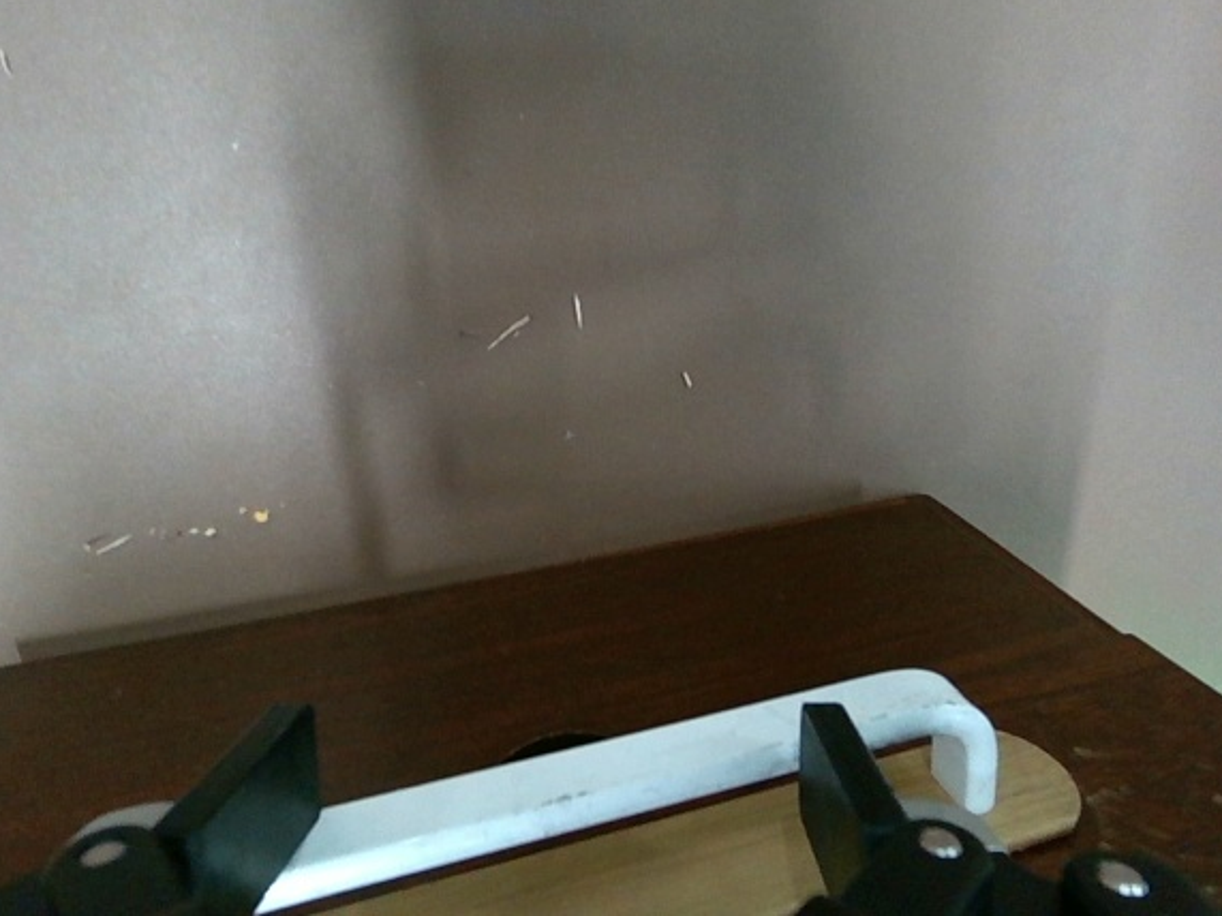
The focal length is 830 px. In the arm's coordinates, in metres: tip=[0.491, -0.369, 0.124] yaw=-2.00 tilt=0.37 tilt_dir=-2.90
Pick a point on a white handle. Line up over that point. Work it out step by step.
White handle: pixel (645, 775)
Going straight down, the gripper lands at: (556, 725)
Error right in the image ≈ 0.013 m
Error up in the image ≈ 0.000 m
Image right, in the arm's axes = (cos(yaw), sin(yaw)) = (cos(-2.00), sin(-2.00)) = (-0.416, -0.909)
Image up, in the arm's axes = (-sin(yaw), cos(yaw)) = (0.909, -0.416)
Move = error right * image right + error up * image up = 0.013 * (-0.416, -0.909) + 0.000 * (0.909, -0.416) = (-0.005, -0.012) m
Target = tip + move = (0.491, -0.369) + (-0.005, -0.012) = (0.486, -0.381) m
Length of the move = sqrt((-0.005)^2 + (-0.012)^2) = 0.013 m
Already lined up (within 0.02 m)? 0.013 < 0.02, so yes
